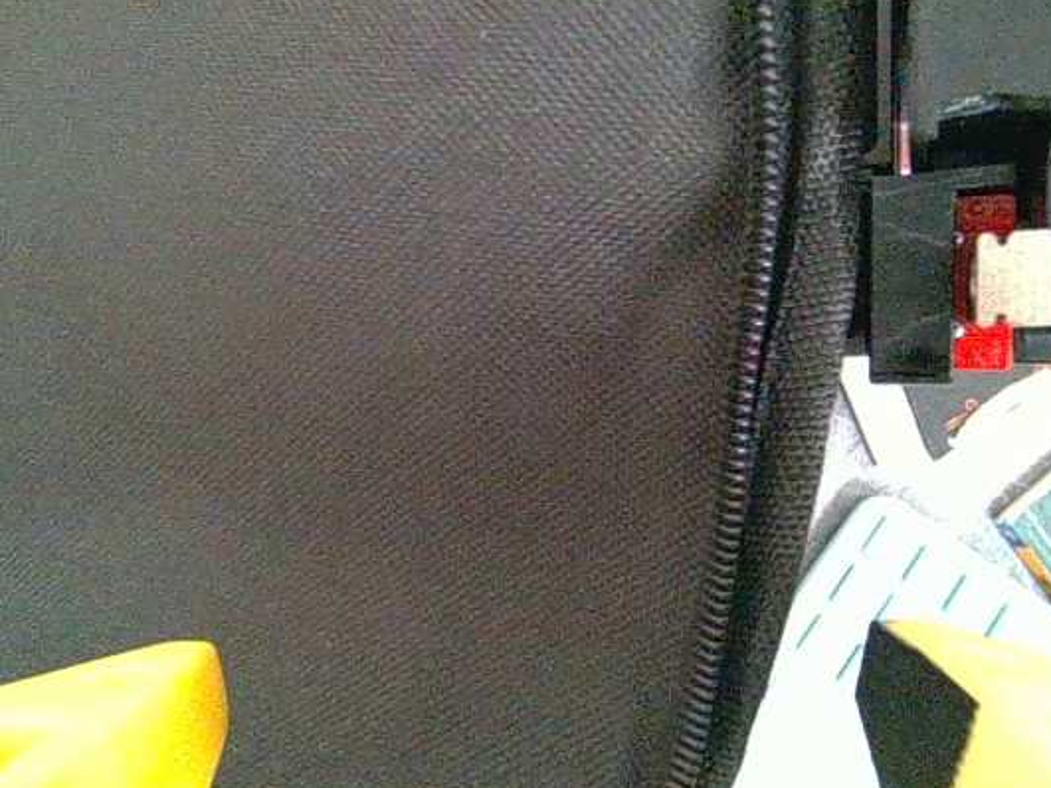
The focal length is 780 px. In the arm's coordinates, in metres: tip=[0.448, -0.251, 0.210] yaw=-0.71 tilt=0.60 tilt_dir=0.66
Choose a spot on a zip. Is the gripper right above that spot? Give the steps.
Zip: at (768, 12)
Where the gripper would land: (476, 542)
Error right in the picture ≈ 0.029 m
Error up in the picture ≈ 0.079 m
Picture right, in the arm's axes = (cos(yaw), sin(yaw)) = (cos(-0.71), sin(-0.71)) = (0.758, -0.652)
Picture up, in the arm's axes = (-sin(yaw), cos(yaw)) = (0.652, 0.758)
Move = error right * picture right + error up * picture up = 0.029 * (0.758, -0.652) + 0.079 * (0.652, 0.758) = (0.073, 0.041) m
Target = tip + move = (0.448, -0.251) + (0.073, 0.041) = (0.521, -0.210) m
Distance to move = sqrt(0.073^2 + 0.041^2) = 0.084 m
Lined up (within 0.02 m)? 0.084 >= 0.02, so no
